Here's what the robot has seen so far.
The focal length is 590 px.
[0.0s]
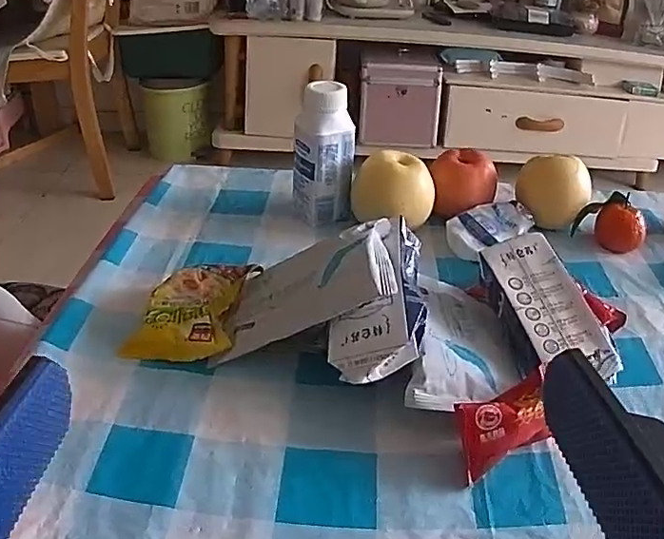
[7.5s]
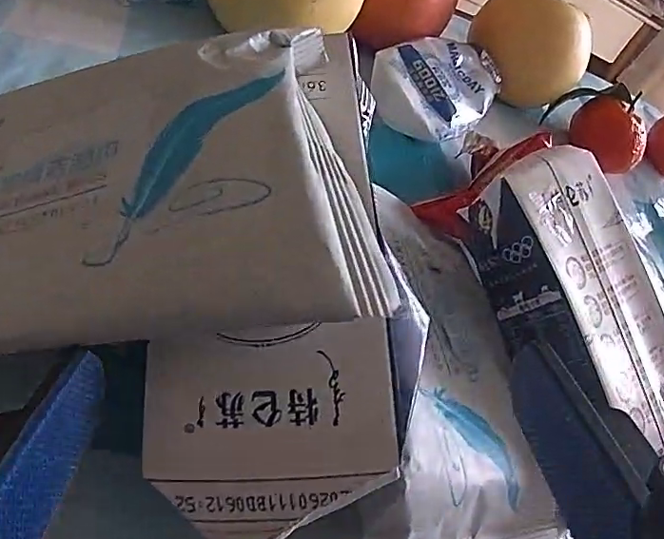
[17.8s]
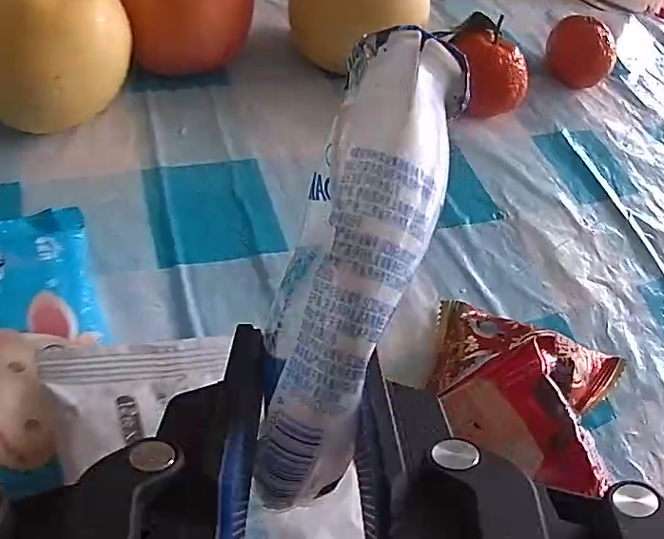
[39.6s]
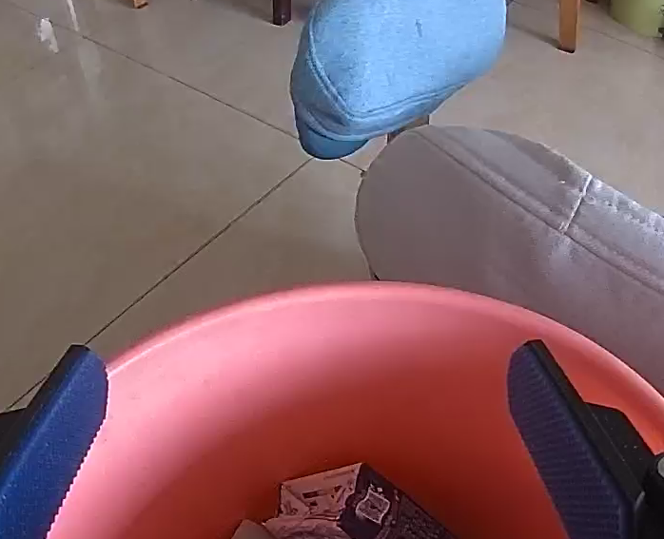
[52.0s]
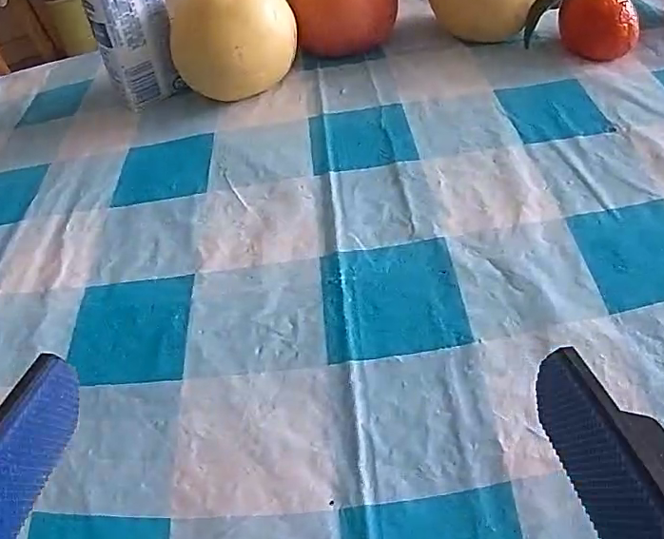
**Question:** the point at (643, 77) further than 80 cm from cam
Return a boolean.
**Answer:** false

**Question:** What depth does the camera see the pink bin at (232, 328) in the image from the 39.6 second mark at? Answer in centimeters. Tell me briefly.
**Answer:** 17.6 cm from the camera.

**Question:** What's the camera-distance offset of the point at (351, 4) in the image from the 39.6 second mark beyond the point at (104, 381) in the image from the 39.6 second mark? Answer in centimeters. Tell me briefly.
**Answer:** Estimated 28.1 cm.

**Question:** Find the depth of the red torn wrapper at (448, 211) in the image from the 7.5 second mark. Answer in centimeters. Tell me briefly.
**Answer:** 22.8 cm from the camera.

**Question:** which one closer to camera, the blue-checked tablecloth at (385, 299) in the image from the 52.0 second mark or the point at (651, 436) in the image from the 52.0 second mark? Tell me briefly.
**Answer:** the point at (651, 436) in the image from the 52.0 second mark

